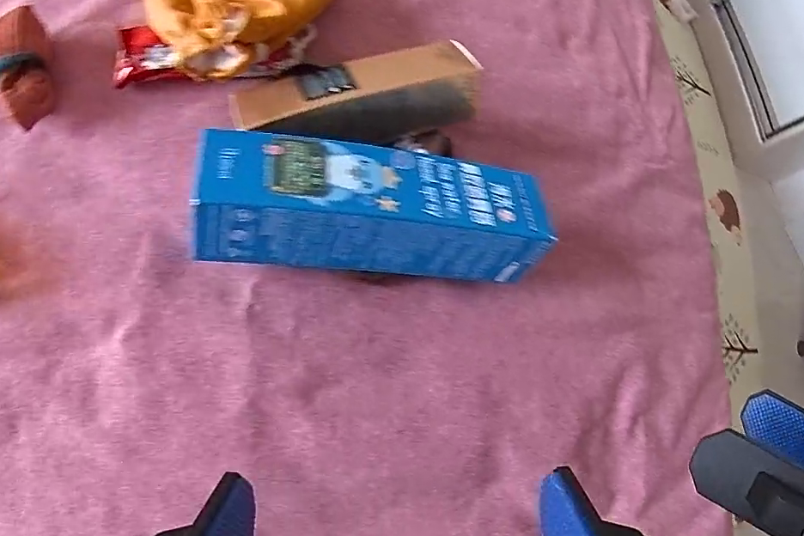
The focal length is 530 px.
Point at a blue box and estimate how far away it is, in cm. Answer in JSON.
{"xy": [273, 197], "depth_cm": 20.8}
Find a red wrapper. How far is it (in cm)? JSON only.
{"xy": [144, 57], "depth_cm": 24.0}
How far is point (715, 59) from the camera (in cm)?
122.8
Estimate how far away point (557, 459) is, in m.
0.30
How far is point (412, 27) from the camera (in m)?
0.31
